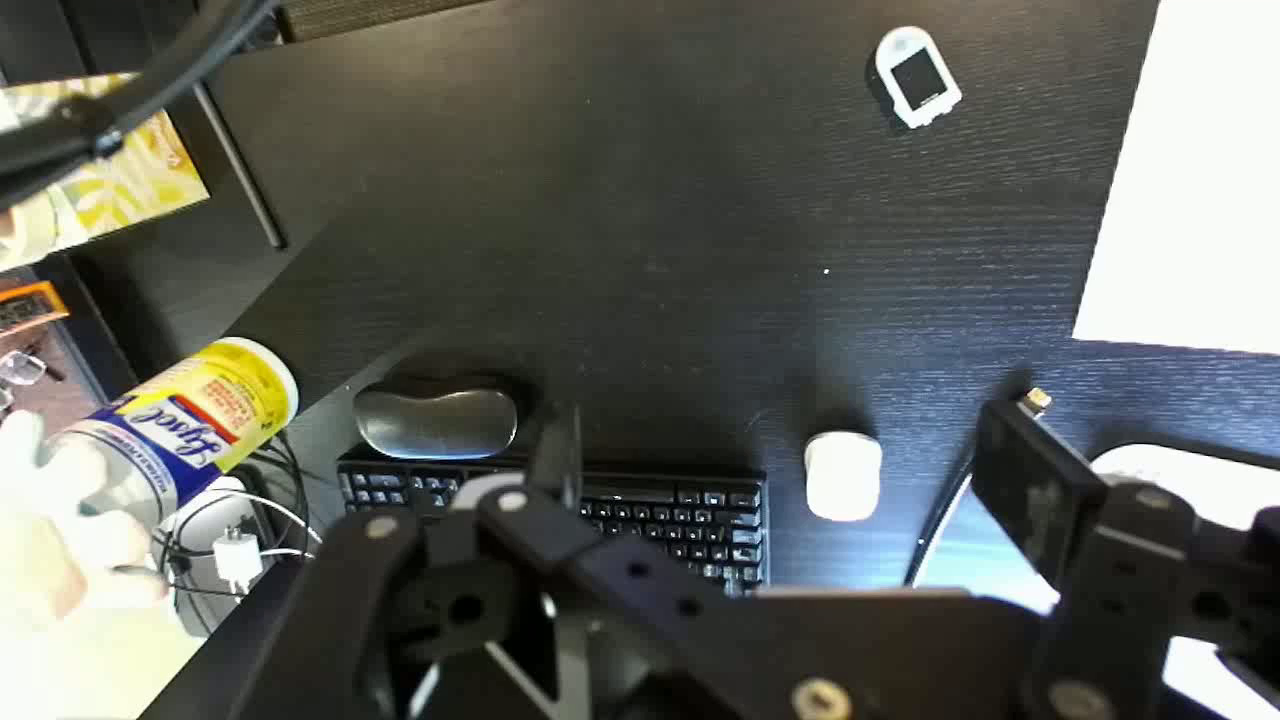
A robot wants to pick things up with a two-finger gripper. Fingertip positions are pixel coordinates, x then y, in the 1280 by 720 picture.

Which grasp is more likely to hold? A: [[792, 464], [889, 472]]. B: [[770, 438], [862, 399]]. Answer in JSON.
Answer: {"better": "A", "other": "misses"}

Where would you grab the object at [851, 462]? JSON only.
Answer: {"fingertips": [[794, 466], [890, 470]]}

